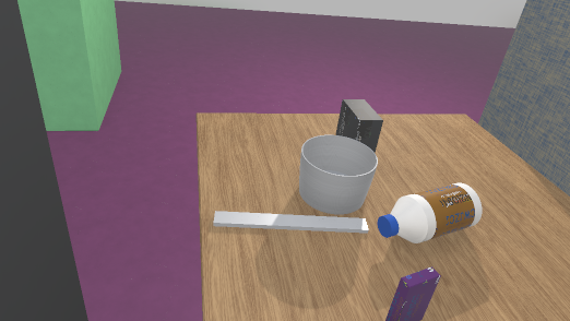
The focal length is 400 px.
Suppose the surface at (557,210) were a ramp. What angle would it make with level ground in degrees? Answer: 0
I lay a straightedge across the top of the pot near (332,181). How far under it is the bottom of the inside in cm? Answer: 6.8
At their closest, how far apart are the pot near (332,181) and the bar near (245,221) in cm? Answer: 1.3
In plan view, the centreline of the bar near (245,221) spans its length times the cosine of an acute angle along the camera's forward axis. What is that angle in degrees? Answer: 84
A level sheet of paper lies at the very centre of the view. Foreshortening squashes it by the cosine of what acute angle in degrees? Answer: 57
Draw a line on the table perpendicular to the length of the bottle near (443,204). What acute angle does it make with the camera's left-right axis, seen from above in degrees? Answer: 61
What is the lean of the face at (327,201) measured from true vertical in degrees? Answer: 5
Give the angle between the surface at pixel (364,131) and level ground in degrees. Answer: 90
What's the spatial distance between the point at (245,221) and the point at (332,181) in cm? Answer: 13.8
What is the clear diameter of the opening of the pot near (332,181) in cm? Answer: 11.6
